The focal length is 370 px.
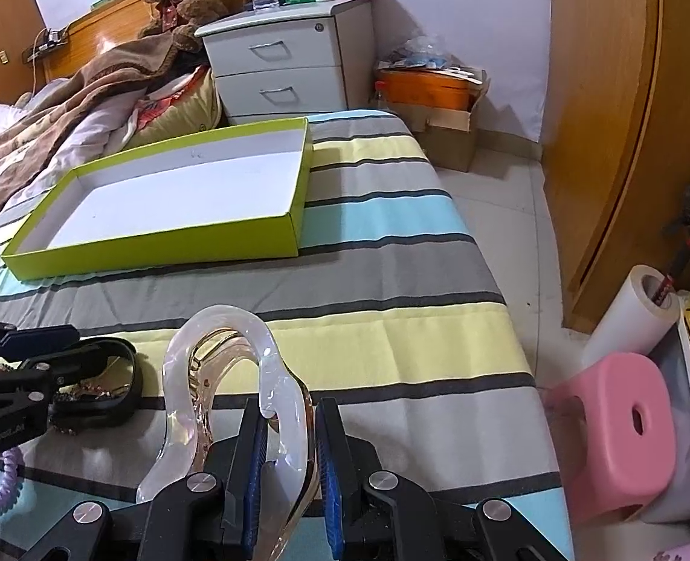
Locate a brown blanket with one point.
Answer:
(61, 111)

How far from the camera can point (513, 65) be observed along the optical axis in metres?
1.051

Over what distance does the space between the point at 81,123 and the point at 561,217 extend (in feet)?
4.004

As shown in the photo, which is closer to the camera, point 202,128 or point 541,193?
point 202,128

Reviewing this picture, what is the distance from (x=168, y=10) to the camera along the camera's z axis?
0.889 m

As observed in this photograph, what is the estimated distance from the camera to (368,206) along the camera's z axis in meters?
0.263

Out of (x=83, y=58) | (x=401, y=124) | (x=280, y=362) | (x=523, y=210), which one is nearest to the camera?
(x=280, y=362)

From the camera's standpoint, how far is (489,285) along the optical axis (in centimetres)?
20.6

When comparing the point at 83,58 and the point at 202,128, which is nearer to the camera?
the point at 202,128

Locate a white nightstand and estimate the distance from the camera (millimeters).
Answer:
[290,63], 856 millimeters

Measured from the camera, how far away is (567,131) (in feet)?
2.660

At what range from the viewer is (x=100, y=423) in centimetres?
15.7

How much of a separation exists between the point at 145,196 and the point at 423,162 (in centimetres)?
25.0

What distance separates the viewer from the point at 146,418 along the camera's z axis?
0.529ft

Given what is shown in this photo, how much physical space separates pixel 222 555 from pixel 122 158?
15.28 inches

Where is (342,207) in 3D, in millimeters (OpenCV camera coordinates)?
(-1, -53, 265)

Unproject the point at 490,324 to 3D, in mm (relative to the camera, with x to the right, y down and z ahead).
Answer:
(79, 22, 188)

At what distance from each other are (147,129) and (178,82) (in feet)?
0.779

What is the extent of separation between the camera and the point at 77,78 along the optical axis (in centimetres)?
93.8
